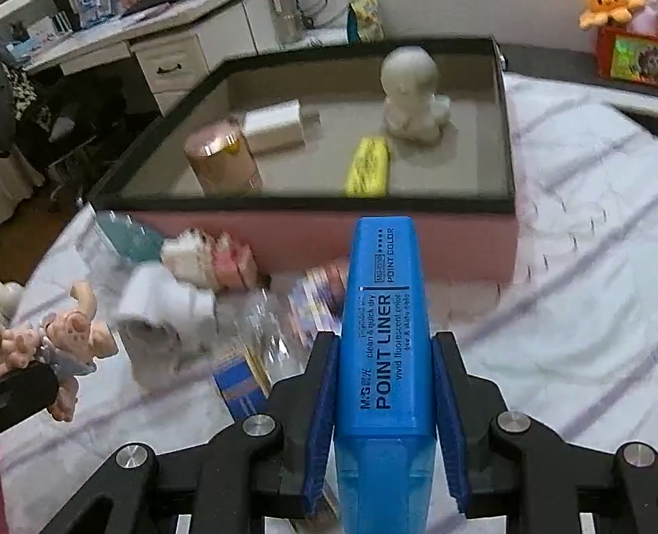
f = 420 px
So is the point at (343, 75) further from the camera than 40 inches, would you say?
No.
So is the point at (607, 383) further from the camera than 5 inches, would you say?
Yes.
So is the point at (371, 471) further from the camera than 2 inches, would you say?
Yes.
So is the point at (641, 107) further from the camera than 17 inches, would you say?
Yes.
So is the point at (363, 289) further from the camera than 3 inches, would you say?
Yes.
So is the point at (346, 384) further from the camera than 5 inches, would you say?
No.
